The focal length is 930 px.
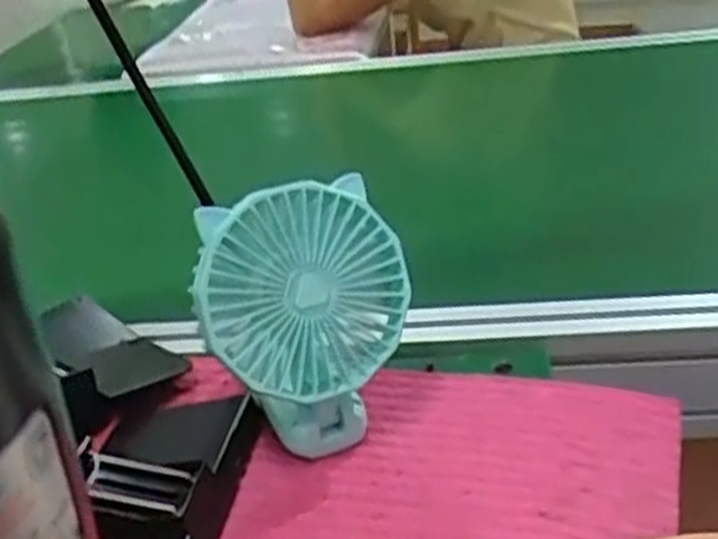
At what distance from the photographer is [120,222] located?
133.5cm

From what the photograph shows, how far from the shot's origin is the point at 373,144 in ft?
3.929

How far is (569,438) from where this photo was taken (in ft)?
1.469

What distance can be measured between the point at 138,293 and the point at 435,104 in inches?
22.83

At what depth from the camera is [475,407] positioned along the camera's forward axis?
18.79 inches

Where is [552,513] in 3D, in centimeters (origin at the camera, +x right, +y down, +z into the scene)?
(8.4, 10.7, 40.3)

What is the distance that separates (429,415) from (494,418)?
1.32 inches

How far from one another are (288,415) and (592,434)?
14.8 centimetres

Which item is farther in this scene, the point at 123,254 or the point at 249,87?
the point at 123,254

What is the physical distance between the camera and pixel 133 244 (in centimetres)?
134.7

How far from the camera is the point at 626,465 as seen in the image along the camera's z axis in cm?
43.1

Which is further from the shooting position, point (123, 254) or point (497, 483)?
point (123, 254)

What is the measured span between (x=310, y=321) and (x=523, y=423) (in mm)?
122

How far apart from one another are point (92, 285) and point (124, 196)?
19.5cm

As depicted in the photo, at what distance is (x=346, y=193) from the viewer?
0.434 metres

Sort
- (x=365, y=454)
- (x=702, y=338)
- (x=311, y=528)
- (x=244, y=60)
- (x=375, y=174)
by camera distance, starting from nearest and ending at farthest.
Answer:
1. (x=311, y=528)
2. (x=365, y=454)
3. (x=702, y=338)
4. (x=244, y=60)
5. (x=375, y=174)

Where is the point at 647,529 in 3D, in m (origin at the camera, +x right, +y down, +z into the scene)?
(0.124, 0.112, 0.396)

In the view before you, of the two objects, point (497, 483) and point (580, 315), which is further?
point (580, 315)

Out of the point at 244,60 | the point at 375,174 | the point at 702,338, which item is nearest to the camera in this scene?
the point at 702,338

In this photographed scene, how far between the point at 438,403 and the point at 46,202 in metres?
0.985

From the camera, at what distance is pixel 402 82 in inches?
42.04

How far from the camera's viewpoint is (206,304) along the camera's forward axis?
414mm

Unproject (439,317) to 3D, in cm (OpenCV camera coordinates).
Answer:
(5.0, 3.0, 57.5)
